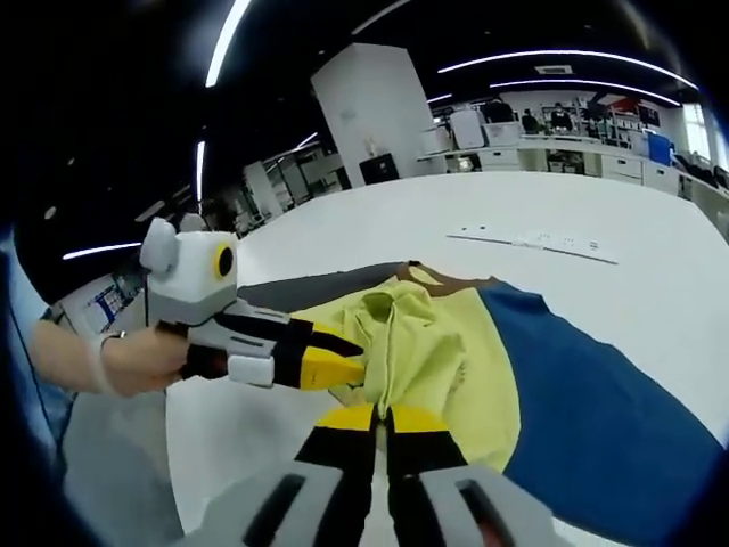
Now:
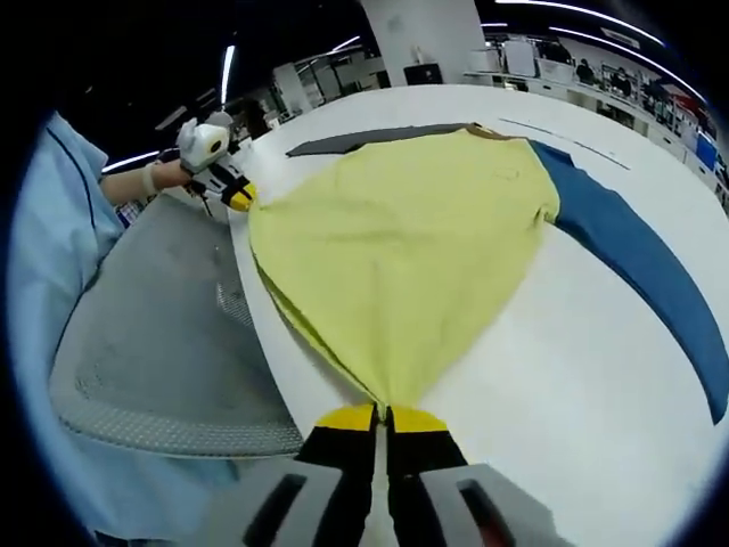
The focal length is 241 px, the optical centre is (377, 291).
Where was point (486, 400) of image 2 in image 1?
out of view
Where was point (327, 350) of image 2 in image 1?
out of view
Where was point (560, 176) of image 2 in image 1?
[529, 360]
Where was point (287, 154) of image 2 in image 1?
hidden
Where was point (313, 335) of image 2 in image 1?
out of view
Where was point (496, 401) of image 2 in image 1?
out of view
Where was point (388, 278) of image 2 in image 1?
out of view
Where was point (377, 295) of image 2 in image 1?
out of view
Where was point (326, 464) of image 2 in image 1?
on the gripper
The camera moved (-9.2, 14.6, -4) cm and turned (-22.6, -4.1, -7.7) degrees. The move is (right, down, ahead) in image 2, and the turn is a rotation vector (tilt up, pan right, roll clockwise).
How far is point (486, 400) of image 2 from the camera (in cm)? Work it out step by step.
In image 1: out of view, so can't triangulate
Depth: about 11.4 cm
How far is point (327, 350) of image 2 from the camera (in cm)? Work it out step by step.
In image 1: out of view, so can't triangulate
Depth: about 15.4 cm
